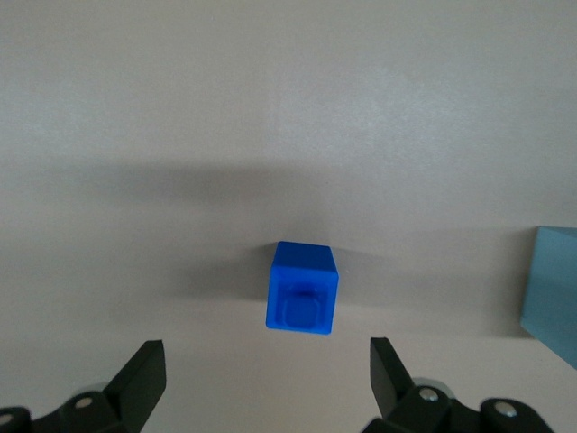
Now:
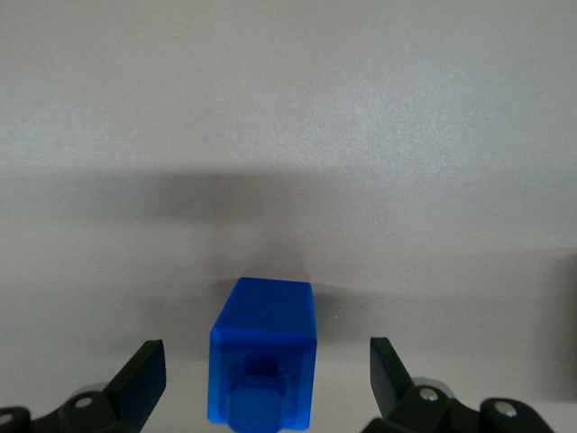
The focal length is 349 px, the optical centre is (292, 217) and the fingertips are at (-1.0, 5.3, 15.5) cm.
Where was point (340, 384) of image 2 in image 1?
[349, 321]
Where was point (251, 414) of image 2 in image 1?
[298, 315]
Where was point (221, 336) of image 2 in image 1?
[277, 271]
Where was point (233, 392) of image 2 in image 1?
[288, 299]
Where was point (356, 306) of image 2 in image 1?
[363, 264]
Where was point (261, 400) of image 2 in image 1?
[304, 307]
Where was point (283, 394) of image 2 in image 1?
[318, 302]
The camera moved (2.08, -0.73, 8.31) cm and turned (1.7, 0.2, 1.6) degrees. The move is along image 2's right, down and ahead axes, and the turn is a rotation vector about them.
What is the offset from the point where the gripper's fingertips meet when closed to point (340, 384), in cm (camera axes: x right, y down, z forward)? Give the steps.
Match in image 1: (349, 321)
Lens distortion: small
Without the rotation = (349, 321) rotated by (-1.7, -0.2, -1.6) degrees = (351, 331)
Disparity in y = 331 - 384 = -53 px
Pixels from centre = 331 - 217 = 114 px
Depth = (focal length * move down - pixels from centre * move ahead) / disparity = (349 * (-0.73) - 114 * 8.31) / (-53) = (-254.77 - 947.34) / (-53) = -1202.11 / (-53) = 22.7 cm
Right of the camera ≈ 3.1 cm
Down from the camera ≈ 11.0 cm
From the fingertips = (right, down, depth) - fingertips = (3.1, 11.0, 22.7) - (-1.0, 5.3, 15.5) = (4.1, 5.7, 7.2) cm
Would the fingertips close on that exact spot? no
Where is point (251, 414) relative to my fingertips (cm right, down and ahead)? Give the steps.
Match in image 1: (298, 315)
Lens distortion: small
Without the rotation = (298, 315) rotated by (-1.7, -0.2, -1.6) degrees = (300, 326)
Disparity in y = 326 - 414 = -88 px
Pixels from centre = 326 - 217 = 109 px
Depth = (focal length * move down - pixels from centre * move ahead) / disparity = (349 * (-0.73) - 109 * 8.31) / (-88) = (-254.77 - 905.79) / (-88) = -1160.56 / (-88) = 13.2 cm
Right of the camera ≈ -1.6 cm
Down from the camera ≈ 7.6 cm
From the fingertips = (right, down, depth) - fingertips = (-1.6, 7.6, 13.2) - (-1.0, 5.3, 15.5) = (-0.6, 2.3, -2.3) cm
Would the fingertips close on that exact spot? no
